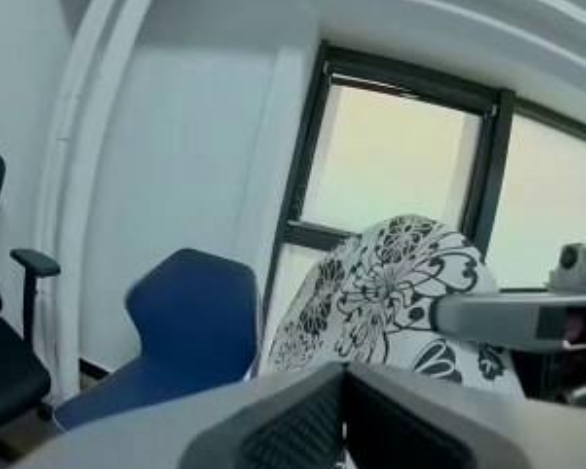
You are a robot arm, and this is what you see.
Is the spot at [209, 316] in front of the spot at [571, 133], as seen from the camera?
yes
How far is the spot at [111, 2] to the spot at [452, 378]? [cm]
Somewhere around 143.1 cm.
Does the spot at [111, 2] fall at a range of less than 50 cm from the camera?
no
